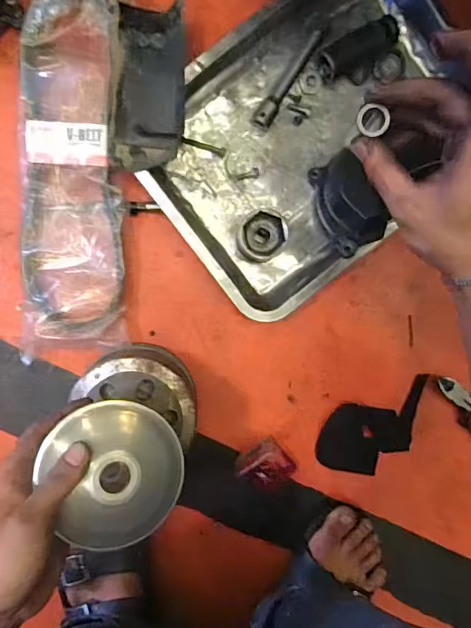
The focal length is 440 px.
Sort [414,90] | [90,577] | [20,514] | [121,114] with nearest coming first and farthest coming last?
1. [20,514]
2. [414,90]
3. [121,114]
4. [90,577]

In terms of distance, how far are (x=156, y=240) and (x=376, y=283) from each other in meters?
0.26

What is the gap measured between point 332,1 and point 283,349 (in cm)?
37.1

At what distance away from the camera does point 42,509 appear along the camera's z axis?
0.27m

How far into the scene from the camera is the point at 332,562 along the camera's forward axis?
0.52m

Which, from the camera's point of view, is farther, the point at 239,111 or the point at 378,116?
the point at 239,111

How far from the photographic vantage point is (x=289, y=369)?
53.0cm

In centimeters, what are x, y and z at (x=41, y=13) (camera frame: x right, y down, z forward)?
(-18.9, -29.0, 43.1)

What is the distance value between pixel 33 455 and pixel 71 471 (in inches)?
1.34

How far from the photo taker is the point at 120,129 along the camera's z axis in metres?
0.43

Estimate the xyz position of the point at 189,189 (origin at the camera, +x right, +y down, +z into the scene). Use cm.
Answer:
(-5.2, -13.8, 49.3)

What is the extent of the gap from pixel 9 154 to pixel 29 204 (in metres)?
0.07

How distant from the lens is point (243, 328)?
51.7 cm

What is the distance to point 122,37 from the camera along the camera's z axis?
435 mm

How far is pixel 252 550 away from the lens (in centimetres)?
53.2

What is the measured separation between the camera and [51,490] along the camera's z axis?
27.8 centimetres

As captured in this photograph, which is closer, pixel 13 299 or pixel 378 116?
pixel 378 116

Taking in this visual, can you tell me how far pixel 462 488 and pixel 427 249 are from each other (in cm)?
38.8

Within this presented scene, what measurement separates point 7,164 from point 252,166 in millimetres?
268

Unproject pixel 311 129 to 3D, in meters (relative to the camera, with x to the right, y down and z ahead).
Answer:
(0.084, -0.204, 0.505)

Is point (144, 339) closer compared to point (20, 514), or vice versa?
point (20, 514)

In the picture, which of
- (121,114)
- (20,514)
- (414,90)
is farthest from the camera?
(121,114)

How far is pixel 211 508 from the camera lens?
0.55 metres
